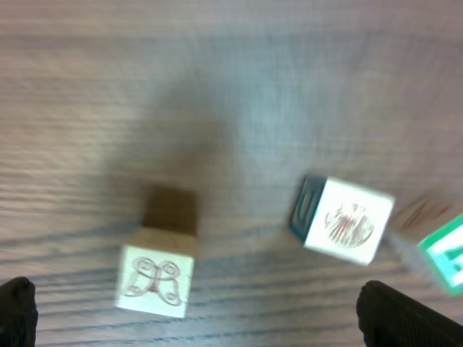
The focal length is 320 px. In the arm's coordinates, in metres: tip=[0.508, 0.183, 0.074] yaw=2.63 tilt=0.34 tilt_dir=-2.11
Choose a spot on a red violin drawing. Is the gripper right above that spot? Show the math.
Red violin drawing: pixel (152, 278)
Spot straight below the gripper: (203, 232)
Error right in the image ≈ -0.021 m
Error up in the image ≈ -0.013 m
Image right, in the arm's axes = (cos(yaw), sin(yaw)) = (cos(2.63), sin(2.63)) = (-0.872, 0.490)
Image up, in the arm's axes = (-sin(yaw), cos(yaw)) = (-0.490, -0.872)
Move = error right × image right + error up × image up = -0.021 × (-0.872, 0.490) + (-0.013) × (-0.490, -0.872) = (0.025, 0.001) m
Target = tip + move = (0.508, 0.183) + (0.025, 0.001) = (0.533, 0.184) m
Distance to move = √(0.025² + 0.001²) = 0.025 m
Lined up (within 0.02 m)? 0.025 ≥ 0.02, so no
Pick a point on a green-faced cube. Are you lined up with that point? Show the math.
Green-faced cube: pixel (449, 240)
Spot straight below the gripper: (203, 232)
Error right in the image ≈ 0.105 m
Error up in the image ≈ 0.005 m (measured in the arm's xy plane; from this camera angle, the point appears below the landing spot)
Image right, in the arm's axes = (cos(yaw), sin(yaw)) = (cos(2.63), sin(2.63)) = (-0.872, 0.490)
Image up, in the arm's axes = (-sin(yaw), cos(yaw)) = (-0.490, -0.872)
Move = error right × image right + error up × image up = 0.105 × (-0.872, 0.490) + 0.005 × (-0.490, -0.872) = (-0.094, 0.047) m
Target = tip + move = (0.508, 0.183) + (-0.094, 0.047) = (0.414, 0.230) m
Distance to move = √((-0.094)² + 0.047²) = 0.105 m
Lined up (within 0.02 m)? 0.105 ≥ 0.02, so no
